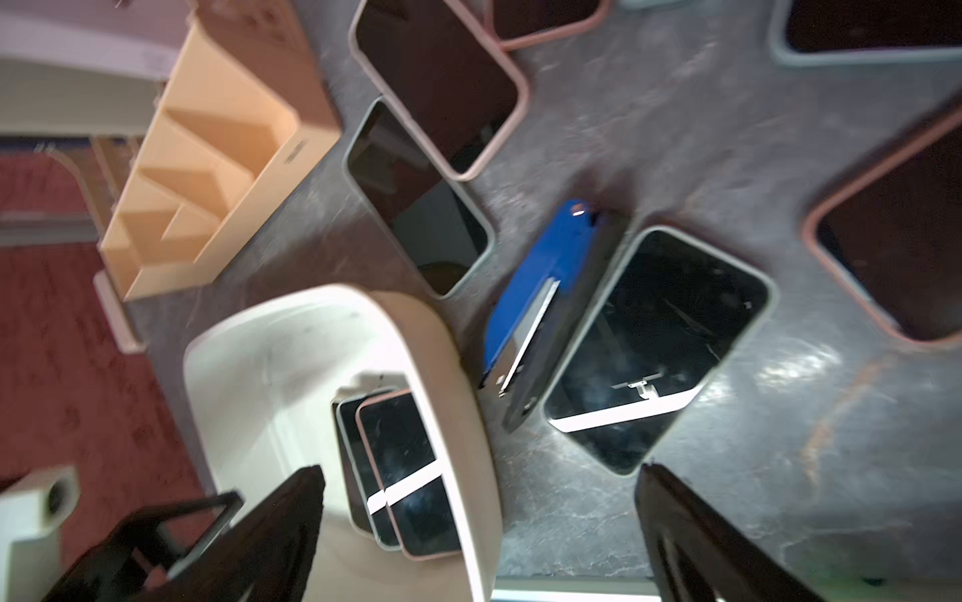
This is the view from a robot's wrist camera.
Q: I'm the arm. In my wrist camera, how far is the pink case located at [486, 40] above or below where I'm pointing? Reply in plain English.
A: Should be 12.7 centimetres up.
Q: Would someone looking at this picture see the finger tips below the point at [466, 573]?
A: No.
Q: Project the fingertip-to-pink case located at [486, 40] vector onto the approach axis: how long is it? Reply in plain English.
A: Roughly 20.1 centimetres ahead of the tips.
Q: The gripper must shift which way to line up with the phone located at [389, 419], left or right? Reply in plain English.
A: Left, judging by the image.
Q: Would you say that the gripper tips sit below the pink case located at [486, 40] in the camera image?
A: Yes.
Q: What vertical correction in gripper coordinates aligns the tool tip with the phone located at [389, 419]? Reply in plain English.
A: Shift 14.4 centimetres down.
